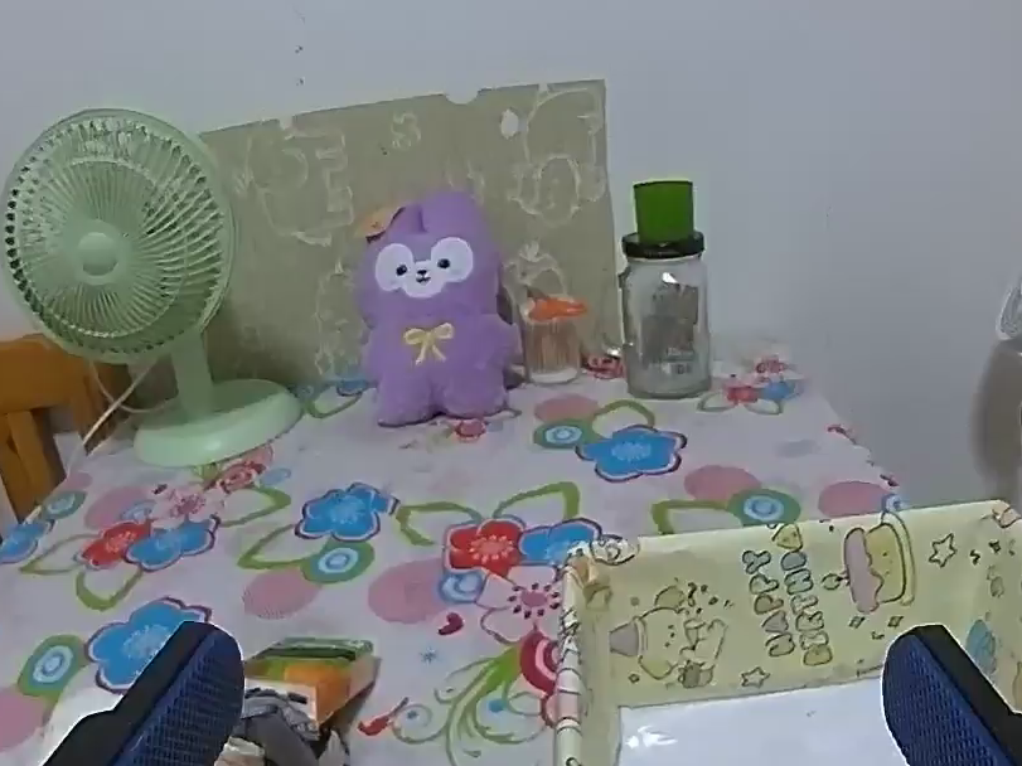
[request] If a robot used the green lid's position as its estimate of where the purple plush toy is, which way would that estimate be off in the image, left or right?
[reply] right
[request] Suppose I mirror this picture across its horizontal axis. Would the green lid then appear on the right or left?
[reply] right
